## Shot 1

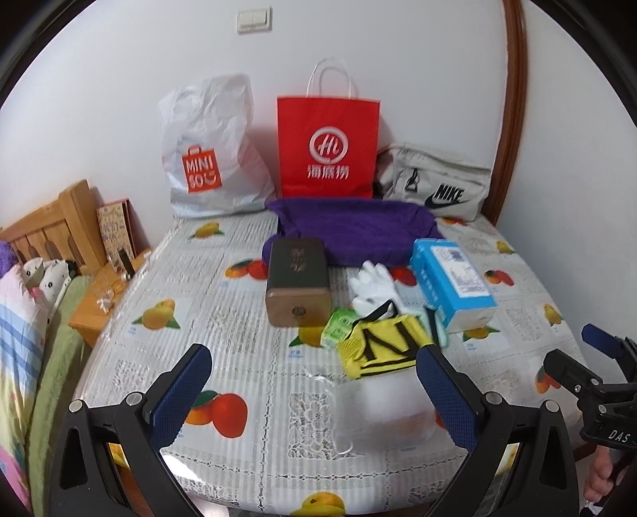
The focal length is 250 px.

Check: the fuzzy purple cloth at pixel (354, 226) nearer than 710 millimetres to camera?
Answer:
Yes
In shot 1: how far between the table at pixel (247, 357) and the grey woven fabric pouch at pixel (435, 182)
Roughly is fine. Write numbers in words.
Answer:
Five hundred seventy-one millimetres
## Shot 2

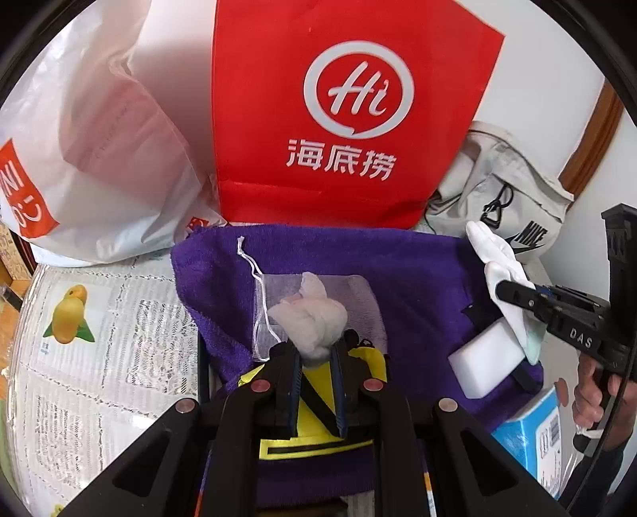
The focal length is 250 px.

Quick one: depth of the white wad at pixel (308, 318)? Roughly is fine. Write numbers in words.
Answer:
One hundred thirteen millimetres
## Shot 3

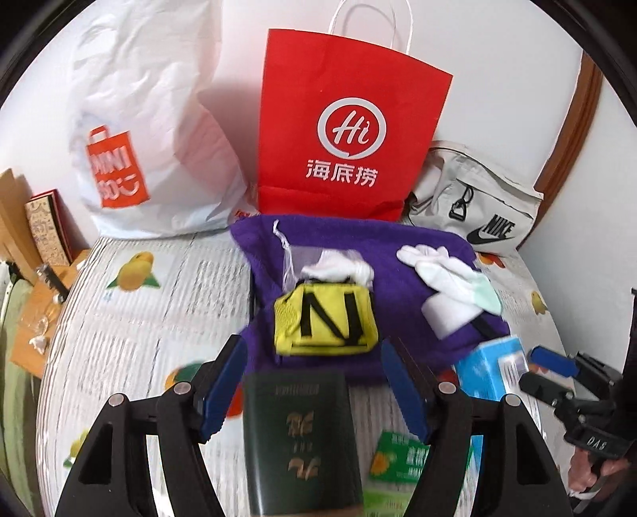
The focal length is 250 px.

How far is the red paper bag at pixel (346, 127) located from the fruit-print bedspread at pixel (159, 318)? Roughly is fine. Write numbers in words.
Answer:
Three hundred thirteen millimetres
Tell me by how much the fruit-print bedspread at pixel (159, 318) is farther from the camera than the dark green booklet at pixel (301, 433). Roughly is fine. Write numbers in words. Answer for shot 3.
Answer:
Ninety millimetres
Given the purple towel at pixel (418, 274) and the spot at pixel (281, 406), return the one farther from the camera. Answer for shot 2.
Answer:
The purple towel at pixel (418, 274)
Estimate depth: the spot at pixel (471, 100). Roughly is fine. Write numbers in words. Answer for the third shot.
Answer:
Three hundred eight millimetres
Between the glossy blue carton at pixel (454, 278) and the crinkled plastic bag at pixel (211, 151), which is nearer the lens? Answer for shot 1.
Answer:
The glossy blue carton
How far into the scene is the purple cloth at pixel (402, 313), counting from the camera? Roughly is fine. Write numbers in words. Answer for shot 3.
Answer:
Two hundred eighty-nine millimetres
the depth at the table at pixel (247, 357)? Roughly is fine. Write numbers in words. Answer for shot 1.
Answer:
Two hundred eighty-one millimetres
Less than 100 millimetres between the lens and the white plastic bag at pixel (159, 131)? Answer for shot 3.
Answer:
No
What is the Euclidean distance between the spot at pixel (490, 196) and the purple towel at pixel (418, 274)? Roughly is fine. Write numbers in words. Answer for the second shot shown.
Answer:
One hundred forty-eight millimetres
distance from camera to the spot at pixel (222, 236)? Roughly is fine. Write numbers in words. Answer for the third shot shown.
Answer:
Three hundred twenty-two millimetres
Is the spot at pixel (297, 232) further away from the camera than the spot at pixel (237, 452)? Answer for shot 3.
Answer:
Yes
